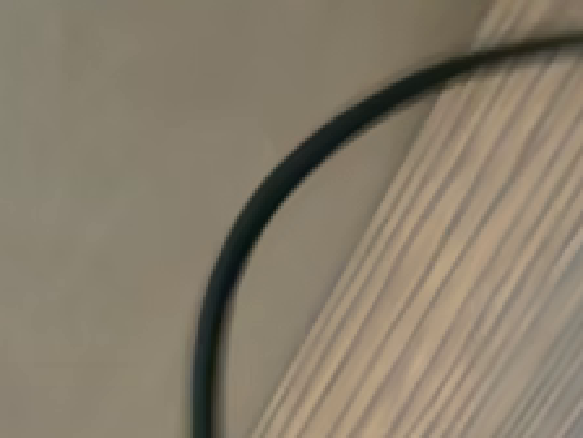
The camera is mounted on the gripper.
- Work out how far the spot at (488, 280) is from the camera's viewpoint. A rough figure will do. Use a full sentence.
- The spot at (488, 280) has a depth from the camera of 23cm.
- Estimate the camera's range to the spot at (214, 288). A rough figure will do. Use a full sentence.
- The scene depth at the spot at (214, 288) is 29cm.
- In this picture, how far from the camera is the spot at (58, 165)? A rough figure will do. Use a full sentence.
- From the viewpoint of this photo, the spot at (58, 165) is 24cm away.
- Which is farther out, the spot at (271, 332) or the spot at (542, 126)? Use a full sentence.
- Measured from the camera, the farther of the spot at (271, 332) and the spot at (542, 126) is the spot at (271, 332).
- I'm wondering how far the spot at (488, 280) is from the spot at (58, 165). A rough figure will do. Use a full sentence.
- The estimated distance from the spot at (488, 280) to the spot at (58, 165) is 12cm.
